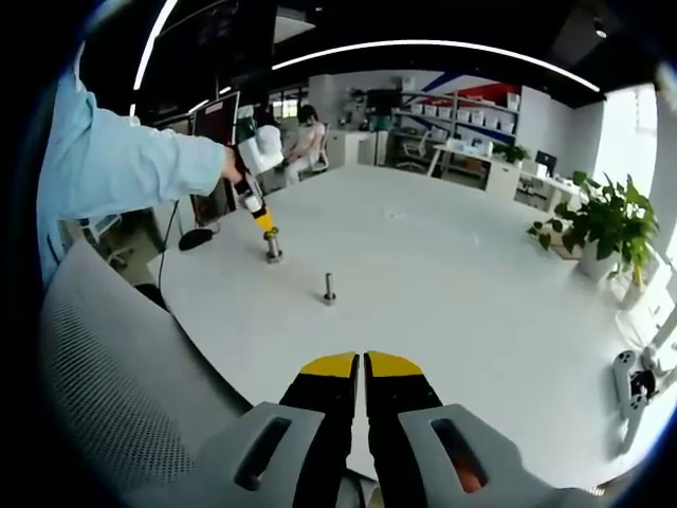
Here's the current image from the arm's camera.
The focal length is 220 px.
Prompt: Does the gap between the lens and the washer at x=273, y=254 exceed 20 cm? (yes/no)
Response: yes

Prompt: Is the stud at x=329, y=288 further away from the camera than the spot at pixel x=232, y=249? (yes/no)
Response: no

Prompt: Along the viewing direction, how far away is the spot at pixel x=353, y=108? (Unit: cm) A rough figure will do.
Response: Roughly 464 cm from the viewpoint.

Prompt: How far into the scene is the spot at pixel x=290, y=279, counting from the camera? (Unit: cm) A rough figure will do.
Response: 42 cm or so.

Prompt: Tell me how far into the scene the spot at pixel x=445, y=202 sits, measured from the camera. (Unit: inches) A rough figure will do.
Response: 31 in, roughly.

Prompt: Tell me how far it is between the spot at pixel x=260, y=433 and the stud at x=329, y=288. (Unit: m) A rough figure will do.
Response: roughly 0.31 m

